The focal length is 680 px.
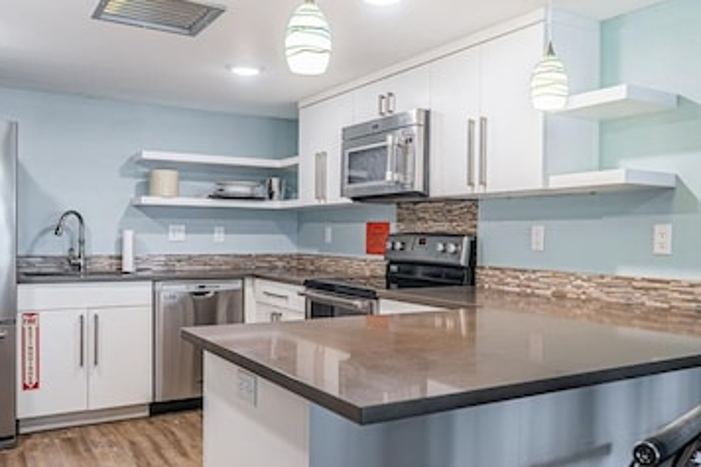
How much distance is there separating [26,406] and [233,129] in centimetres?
246

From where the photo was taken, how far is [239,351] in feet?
4.84

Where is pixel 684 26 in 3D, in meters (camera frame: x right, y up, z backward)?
(1.28, 0.79, -2.58)

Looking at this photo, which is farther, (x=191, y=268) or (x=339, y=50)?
(x=191, y=268)

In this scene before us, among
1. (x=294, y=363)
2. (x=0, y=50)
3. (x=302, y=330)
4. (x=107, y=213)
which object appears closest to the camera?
(x=294, y=363)

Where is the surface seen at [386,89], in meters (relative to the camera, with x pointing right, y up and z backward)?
(0.20, 0.79, -3.75)

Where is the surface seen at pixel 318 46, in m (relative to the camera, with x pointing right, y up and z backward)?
(-0.08, 0.49, -1.80)

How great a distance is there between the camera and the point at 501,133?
2957mm

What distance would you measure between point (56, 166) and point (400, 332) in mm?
3546

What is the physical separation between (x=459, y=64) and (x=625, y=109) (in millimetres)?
854

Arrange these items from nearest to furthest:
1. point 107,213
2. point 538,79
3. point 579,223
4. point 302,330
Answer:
1. point 302,330
2. point 538,79
3. point 579,223
4. point 107,213

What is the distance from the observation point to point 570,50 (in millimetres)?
2798

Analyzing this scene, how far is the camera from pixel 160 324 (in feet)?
14.2

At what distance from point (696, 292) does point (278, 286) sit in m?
2.50

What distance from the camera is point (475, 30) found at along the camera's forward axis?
305 centimetres

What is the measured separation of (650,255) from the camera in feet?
8.72

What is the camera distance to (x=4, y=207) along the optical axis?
363 centimetres

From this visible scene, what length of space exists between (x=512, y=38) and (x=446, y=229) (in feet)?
4.03

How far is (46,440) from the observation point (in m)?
3.86

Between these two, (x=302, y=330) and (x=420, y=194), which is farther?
(x=420, y=194)

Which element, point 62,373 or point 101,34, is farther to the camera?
point 62,373

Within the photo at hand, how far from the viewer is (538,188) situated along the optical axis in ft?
9.12

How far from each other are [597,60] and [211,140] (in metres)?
3.13
